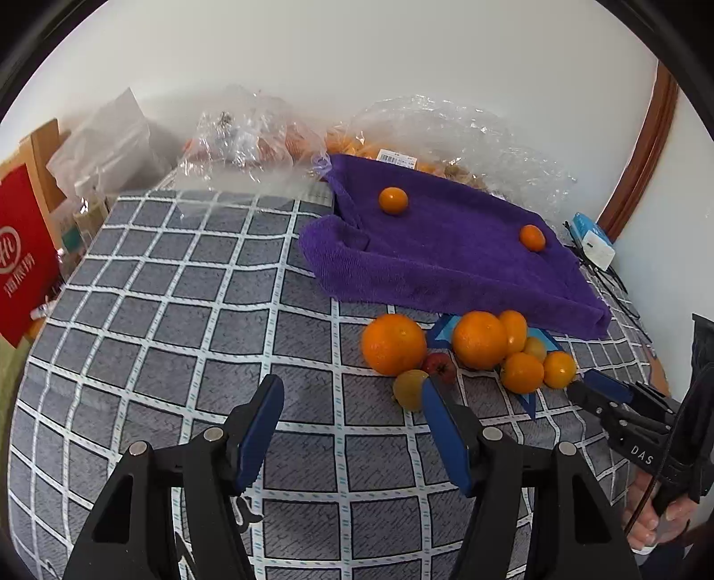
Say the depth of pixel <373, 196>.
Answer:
11.9 in.
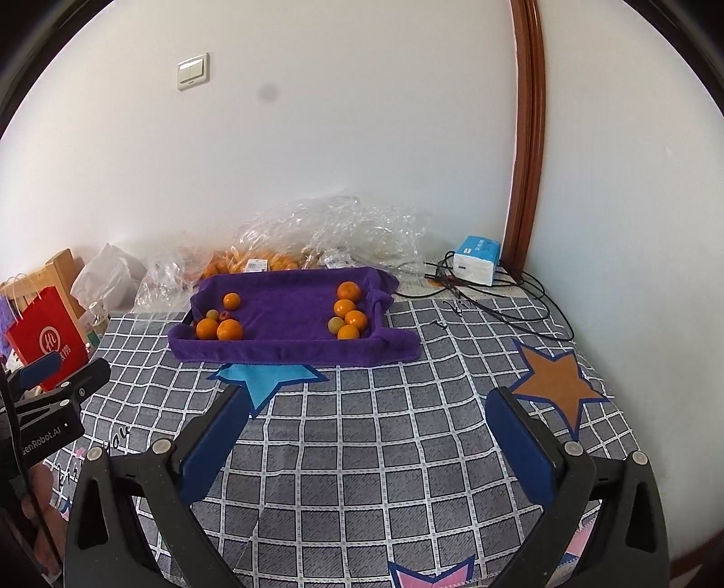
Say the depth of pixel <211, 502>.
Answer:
8.0 in.
